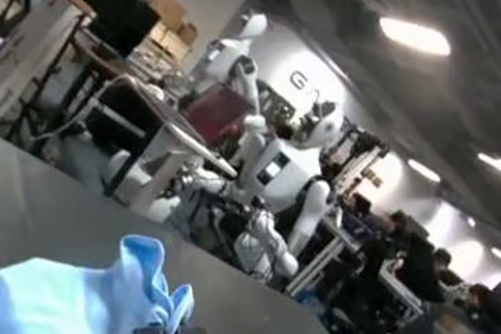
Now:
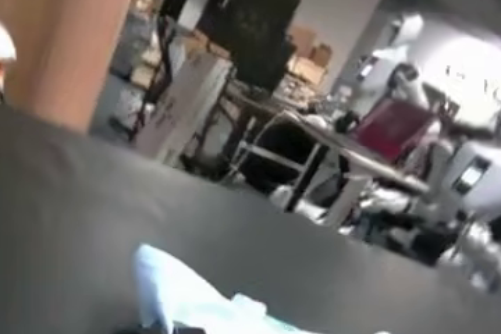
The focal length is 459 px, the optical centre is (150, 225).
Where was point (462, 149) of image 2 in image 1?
[271, 144]
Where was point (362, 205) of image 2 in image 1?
[184, 179]
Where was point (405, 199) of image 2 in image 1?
[221, 181]
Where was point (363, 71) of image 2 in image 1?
[211, 55]
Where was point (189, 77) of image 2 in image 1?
[42, 17]
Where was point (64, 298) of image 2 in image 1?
out of view
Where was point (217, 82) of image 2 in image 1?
[67, 29]
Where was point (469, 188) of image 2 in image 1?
[270, 179]
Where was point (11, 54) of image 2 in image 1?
out of view
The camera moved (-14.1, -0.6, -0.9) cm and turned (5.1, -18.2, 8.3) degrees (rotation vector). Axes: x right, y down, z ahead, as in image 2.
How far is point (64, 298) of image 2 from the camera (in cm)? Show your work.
Match in image 1: out of view, so can't triangulate
Depth ≈ 28.2 cm
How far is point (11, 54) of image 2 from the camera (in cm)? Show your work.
Match in image 1: out of view, so can't triangulate
Depth ≈ 105.1 cm
